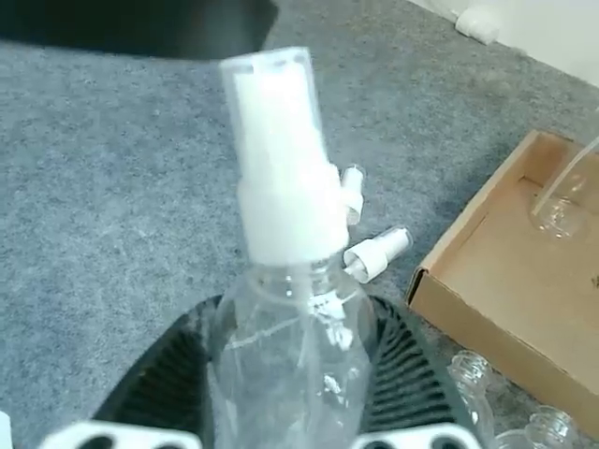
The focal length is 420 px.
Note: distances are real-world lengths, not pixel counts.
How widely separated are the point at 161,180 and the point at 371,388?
0.860 feet

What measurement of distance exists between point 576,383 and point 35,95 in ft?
1.462

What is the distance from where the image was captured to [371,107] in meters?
0.368

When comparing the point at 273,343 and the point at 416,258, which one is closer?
the point at 273,343

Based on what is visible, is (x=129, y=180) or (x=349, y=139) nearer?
(x=129, y=180)

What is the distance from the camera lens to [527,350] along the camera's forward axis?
0.651 ft

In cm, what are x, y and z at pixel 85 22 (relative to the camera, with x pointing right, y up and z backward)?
(-4.7, 4.2, -8.8)

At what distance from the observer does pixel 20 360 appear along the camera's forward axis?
0.229 m

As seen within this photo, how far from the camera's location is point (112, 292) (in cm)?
25.6

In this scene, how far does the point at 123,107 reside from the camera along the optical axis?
0.365 meters

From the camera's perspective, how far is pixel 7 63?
15.93 inches

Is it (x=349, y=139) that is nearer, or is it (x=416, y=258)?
(x=416, y=258)

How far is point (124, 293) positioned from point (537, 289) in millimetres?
250

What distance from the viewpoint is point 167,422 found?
3.17 inches

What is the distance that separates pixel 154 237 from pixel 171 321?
6.5 centimetres

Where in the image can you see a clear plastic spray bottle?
(285, 313)

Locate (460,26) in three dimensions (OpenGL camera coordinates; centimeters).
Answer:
(15.6, 20.7, -44.1)

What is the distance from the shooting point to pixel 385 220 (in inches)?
11.51
